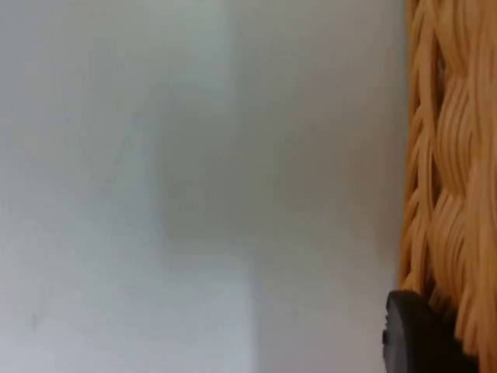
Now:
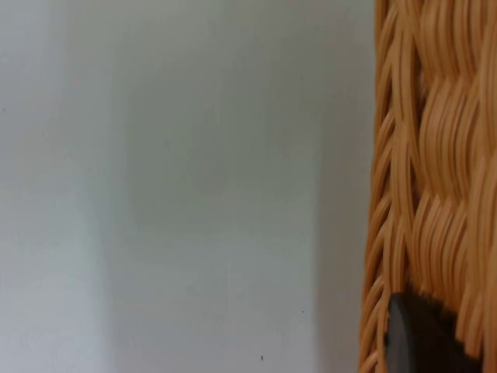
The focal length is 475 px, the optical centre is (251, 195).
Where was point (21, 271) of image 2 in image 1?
out of view
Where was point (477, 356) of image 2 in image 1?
on the gripper
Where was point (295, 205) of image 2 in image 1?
out of view
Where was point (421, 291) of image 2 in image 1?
moved
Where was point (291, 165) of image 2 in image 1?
out of view
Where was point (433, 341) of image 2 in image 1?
on the gripper
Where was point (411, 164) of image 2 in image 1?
moved
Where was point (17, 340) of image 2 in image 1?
out of view
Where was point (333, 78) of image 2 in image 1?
out of view
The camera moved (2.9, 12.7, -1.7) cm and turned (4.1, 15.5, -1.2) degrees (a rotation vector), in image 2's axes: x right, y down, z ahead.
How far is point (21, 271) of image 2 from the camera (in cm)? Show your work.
Match in image 1: out of view, so can't triangulate
Depth ≈ 17.5 cm
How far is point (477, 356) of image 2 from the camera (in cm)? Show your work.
Match in image 1: it moves with the camera, so can't triangulate
Depth ≈ 10.8 cm
